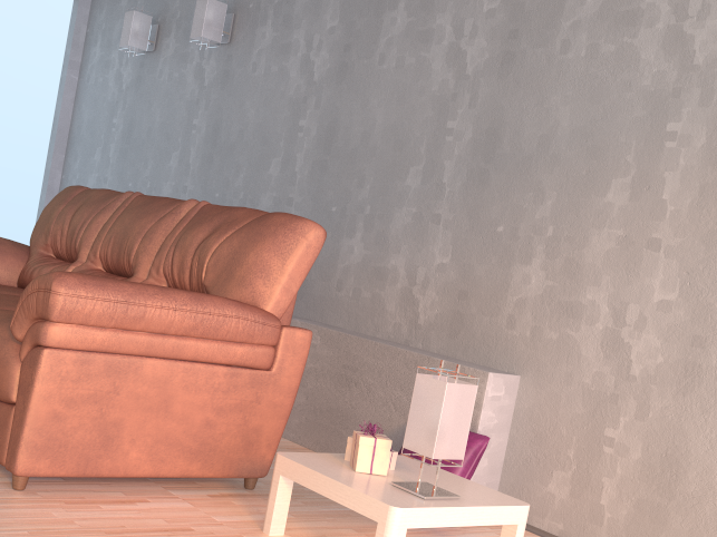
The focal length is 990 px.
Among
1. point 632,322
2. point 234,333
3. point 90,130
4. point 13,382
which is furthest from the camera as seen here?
point 90,130

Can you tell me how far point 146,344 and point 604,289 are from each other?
5.20 ft

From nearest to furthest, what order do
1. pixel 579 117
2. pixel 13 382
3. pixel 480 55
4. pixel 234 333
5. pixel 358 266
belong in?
pixel 13 382, pixel 234 333, pixel 579 117, pixel 480 55, pixel 358 266

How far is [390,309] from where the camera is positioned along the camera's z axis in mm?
4271

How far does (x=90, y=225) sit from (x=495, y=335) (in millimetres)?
1807

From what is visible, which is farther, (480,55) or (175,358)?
(480,55)

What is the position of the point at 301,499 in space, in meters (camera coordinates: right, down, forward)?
(-0.20, 0.79, 3.36)

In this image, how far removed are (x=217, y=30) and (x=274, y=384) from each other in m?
2.88

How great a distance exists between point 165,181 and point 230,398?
9.87 feet

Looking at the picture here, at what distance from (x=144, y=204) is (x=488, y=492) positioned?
1.98m

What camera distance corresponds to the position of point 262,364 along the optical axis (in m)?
3.23

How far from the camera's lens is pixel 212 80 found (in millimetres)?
5677

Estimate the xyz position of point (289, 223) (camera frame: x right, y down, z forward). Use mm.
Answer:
(-235, -152, 3359)

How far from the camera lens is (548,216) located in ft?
12.1

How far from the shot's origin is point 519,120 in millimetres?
3872

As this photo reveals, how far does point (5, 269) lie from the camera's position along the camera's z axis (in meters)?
4.53

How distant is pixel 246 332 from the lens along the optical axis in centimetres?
314

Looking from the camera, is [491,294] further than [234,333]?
Yes

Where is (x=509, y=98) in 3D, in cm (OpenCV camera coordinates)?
(59, -67, 393)

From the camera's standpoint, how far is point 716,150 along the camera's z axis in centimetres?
321

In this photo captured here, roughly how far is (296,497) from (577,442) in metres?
1.00

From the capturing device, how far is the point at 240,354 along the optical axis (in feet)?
10.3

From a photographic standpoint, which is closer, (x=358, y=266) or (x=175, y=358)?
(x=175, y=358)
